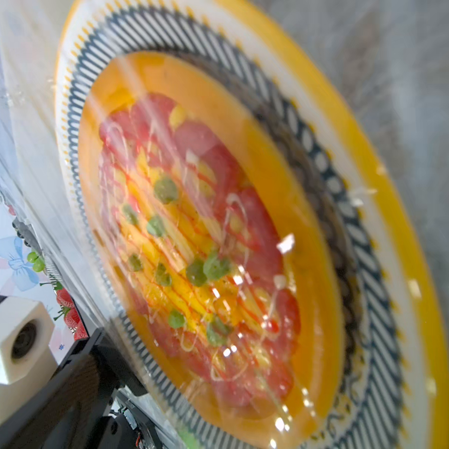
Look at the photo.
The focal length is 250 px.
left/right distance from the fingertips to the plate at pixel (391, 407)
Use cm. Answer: right 4.4
